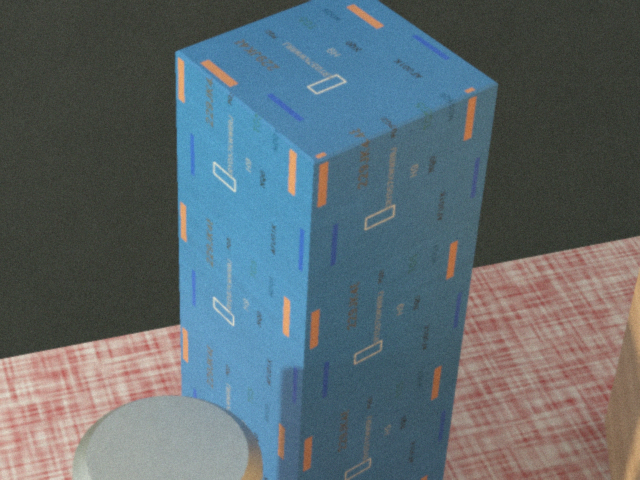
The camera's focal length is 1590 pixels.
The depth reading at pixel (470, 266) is 52.6 centimetres.
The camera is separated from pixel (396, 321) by 51.6 centimetres.
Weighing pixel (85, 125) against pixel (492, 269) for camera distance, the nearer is pixel (492, 269).
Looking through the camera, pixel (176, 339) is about 67.0 centimetres away.
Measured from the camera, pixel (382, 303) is 50.5 centimetres away.
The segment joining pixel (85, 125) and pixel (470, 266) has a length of 53.9 centimetres.
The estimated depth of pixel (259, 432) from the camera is 54.0 centimetres.
